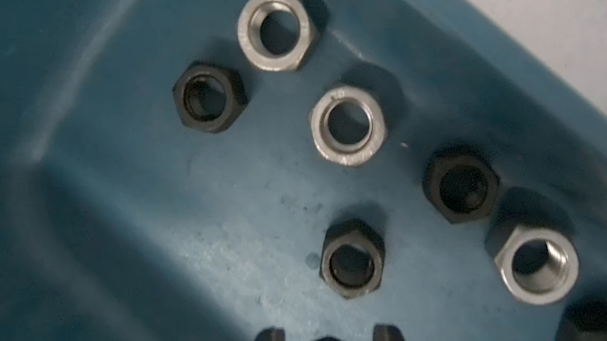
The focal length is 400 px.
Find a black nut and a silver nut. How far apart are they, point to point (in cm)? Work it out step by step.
Black nut: at (209, 93), depth ≈ 14.1 cm
Silver nut: at (274, 0), depth ≈ 12.7 cm
Gap across the image ≈ 3.6 cm
Depth gap = 14.1 - 12.7 = 1.4 cm
Distance = √(gap across the image² + depth gap²) = √(3.6² + 1.4²) = 3.9 cm
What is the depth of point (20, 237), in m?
0.150
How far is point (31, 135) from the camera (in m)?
0.148
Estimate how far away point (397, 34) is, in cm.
13.4
